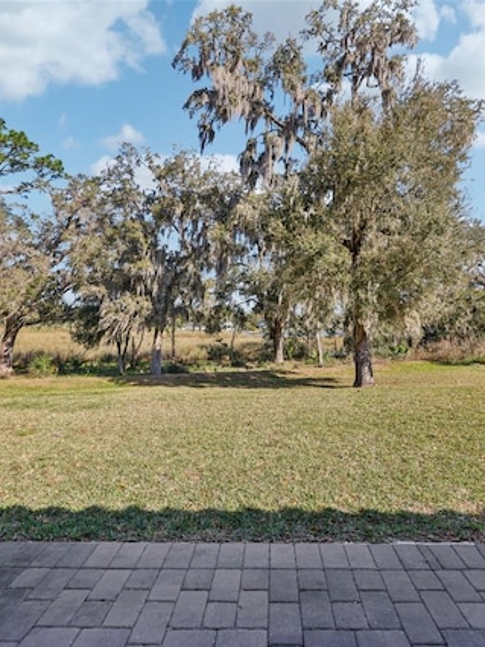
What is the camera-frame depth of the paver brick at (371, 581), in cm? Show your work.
Edge pixels: (354, 580), (384, 580)
Physical size across the view ≈ 16.0 cm
Size in the image = 384 - 354 = 30 px
Focal length ≈ 450 px
Distance from the camera = focal length * physical size / size in the image = 450 * 16.0 / 30 = 240.0 cm
